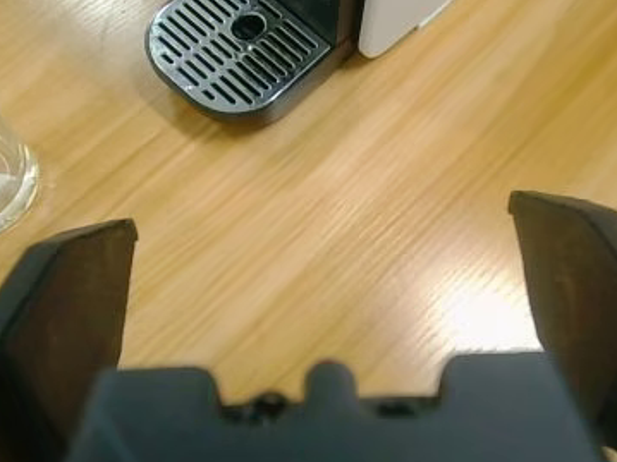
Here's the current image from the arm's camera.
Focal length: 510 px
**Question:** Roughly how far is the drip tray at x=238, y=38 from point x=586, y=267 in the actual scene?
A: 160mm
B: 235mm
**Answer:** B

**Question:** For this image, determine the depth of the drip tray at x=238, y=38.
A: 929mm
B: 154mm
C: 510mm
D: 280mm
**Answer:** D

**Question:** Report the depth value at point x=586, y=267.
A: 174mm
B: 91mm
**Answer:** B

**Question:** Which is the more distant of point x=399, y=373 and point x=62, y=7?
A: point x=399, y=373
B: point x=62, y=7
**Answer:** B

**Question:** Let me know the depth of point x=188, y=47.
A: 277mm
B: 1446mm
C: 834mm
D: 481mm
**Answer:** A

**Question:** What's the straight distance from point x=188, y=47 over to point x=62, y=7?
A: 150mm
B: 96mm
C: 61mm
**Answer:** B

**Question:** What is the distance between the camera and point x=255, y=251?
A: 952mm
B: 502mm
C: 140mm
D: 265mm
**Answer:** D

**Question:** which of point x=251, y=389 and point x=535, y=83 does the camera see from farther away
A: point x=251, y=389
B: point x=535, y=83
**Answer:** B

